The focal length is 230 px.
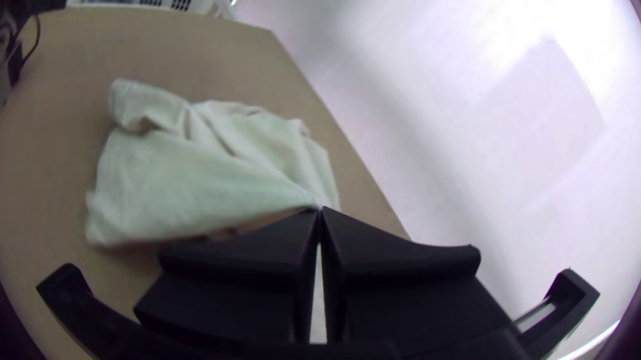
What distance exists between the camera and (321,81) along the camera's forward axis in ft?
1.980

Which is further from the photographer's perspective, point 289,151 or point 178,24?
point 178,24

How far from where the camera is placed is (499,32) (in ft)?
1.017

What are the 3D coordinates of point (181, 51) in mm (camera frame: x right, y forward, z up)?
(-260, 340, 190)

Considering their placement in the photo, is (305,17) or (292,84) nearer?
(292,84)

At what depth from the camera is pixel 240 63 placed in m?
0.432

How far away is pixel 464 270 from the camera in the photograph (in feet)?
0.121

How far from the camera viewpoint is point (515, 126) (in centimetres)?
32.9

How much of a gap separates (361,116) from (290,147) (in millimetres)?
310

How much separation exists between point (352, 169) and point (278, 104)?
0.624 feet

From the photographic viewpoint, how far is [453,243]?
0.433 m

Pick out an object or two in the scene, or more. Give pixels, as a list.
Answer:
- t-shirt [193,181]

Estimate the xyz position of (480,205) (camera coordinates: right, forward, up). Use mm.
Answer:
(338, 392, -112)

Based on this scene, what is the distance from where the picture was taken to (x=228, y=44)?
447mm

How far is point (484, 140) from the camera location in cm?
37.7

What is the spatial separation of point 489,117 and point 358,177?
0.298m

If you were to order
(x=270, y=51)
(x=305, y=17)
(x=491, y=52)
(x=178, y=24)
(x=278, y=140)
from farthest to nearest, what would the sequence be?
(x=305, y=17), (x=270, y=51), (x=178, y=24), (x=491, y=52), (x=278, y=140)
